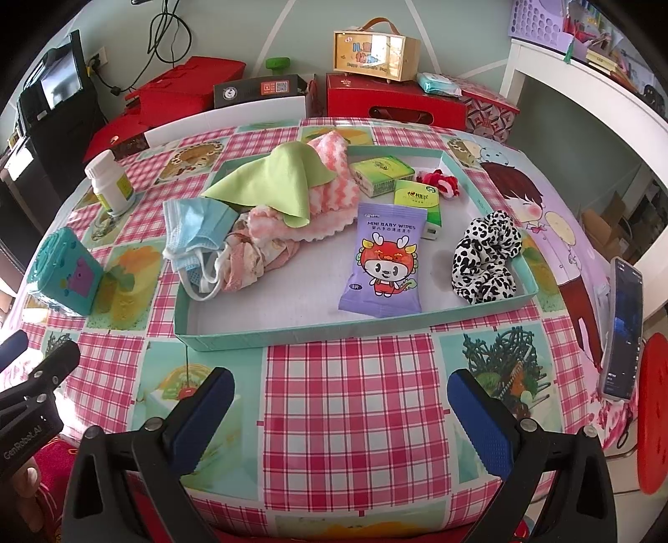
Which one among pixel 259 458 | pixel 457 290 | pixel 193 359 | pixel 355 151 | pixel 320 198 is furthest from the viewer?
pixel 355 151

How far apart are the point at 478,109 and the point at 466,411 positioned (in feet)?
2.368

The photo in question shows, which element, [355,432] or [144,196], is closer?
[355,432]

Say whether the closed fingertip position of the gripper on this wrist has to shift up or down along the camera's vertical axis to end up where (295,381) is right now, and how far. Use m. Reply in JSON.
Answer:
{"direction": "down", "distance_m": 0.023}

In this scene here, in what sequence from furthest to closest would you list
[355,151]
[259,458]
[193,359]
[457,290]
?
[355,151] → [457,290] → [193,359] → [259,458]

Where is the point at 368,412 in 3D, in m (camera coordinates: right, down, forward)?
(0.020, 0.077, 0.155)

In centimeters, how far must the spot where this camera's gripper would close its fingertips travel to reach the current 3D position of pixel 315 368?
4.8

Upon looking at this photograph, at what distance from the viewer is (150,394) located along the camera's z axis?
15.3 centimetres

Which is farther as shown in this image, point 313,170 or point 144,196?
point 144,196

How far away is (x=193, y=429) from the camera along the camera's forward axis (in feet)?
0.211

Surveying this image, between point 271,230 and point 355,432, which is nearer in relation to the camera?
point 355,432

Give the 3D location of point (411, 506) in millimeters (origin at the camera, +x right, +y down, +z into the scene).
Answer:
(47, 136, 118)

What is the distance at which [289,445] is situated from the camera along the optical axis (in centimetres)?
14.2

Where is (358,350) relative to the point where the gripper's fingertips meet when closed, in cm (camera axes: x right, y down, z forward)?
(1.3, 0.3, 5.0)

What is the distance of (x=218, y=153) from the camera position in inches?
13.28

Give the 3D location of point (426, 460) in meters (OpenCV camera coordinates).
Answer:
(0.057, 0.108, 0.136)

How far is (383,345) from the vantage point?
0.180 metres

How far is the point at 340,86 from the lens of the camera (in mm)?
425

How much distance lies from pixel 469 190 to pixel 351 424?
269mm

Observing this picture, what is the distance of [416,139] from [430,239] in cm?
24.0

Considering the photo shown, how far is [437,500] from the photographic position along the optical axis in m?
0.119

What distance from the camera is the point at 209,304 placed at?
194mm

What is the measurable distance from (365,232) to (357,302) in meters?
0.060

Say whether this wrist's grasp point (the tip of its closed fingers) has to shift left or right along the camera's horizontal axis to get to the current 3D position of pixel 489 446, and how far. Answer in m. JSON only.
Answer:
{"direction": "right", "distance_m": 0.048}

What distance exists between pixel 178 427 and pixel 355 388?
12.3cm

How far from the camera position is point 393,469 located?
13.4cm

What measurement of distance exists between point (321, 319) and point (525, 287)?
183mm
